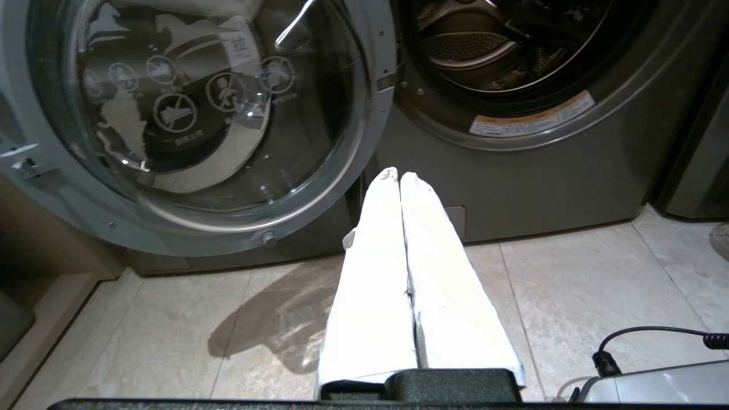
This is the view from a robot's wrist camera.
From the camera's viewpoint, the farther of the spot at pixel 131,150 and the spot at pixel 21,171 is the spot at pixel 131,150.
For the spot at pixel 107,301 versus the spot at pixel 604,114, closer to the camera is the spot at pixel 604,114.
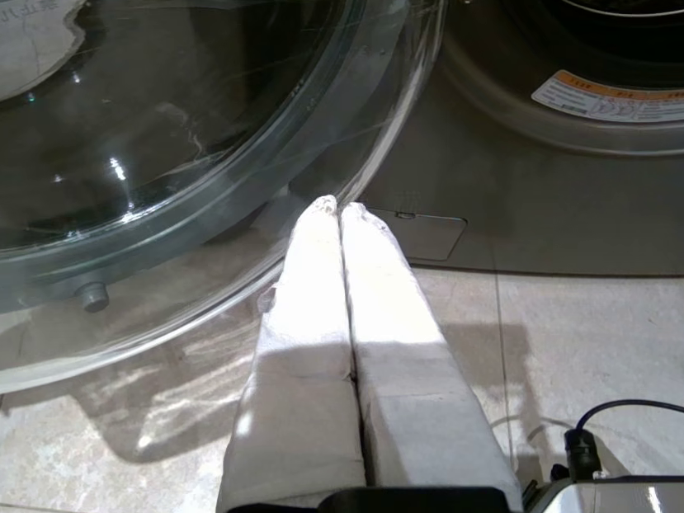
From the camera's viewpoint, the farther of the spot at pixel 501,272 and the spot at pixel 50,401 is the spot at pixel 501,272.
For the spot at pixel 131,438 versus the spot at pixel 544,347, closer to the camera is the spot at pixel 131,438.
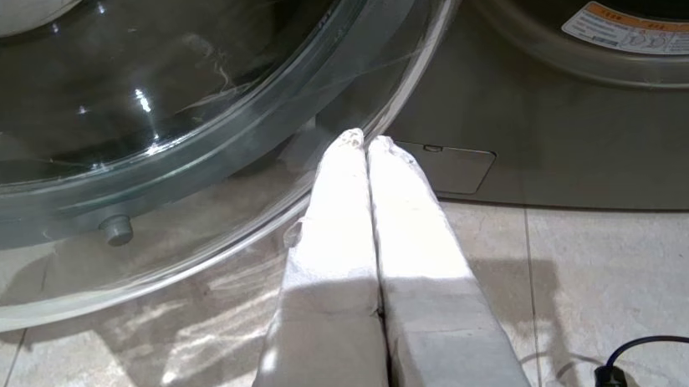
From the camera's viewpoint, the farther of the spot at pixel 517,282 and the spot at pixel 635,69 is the spot at pixel 517,282.
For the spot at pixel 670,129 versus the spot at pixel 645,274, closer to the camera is the spot at pixel 670,129.
